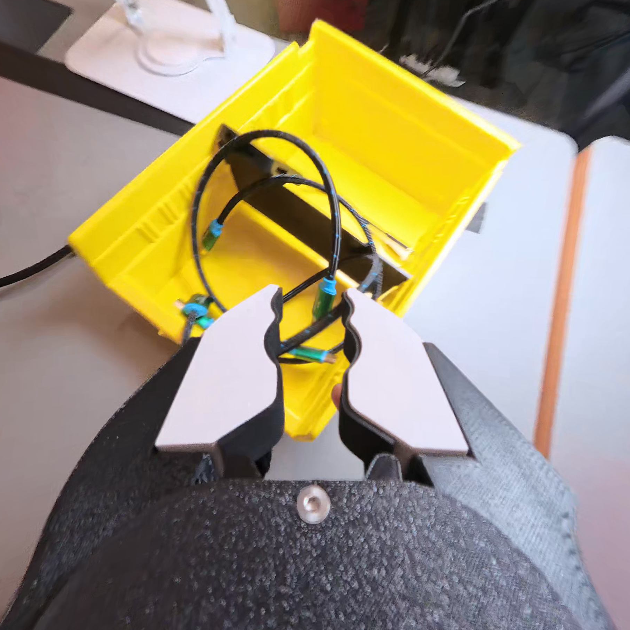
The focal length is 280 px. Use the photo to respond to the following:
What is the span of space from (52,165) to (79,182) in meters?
0.040

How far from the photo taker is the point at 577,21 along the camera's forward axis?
1454 millimetres

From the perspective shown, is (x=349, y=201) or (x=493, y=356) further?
(x=349, y=201)

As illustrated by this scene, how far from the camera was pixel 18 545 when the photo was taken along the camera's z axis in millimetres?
231

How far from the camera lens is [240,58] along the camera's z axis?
0.359 m

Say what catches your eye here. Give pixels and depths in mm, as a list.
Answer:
- bin [378,136]: 290 mm

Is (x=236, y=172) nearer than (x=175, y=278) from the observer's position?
Yes

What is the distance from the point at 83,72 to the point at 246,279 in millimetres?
344

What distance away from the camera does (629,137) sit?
129.6 cm

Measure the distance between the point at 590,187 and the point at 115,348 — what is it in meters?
0.556

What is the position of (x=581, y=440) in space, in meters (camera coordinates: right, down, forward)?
(0.250, 0.117, 0.267)

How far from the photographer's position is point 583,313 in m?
0.296

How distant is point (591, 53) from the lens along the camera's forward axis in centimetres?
140.0

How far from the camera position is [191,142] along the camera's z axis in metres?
0.215

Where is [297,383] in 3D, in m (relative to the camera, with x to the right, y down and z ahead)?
(-0.017, 0.064, 0.267)

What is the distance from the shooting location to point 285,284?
0.293 metres

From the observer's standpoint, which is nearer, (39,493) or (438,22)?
(39,493)

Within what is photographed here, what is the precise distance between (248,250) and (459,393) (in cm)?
26.6
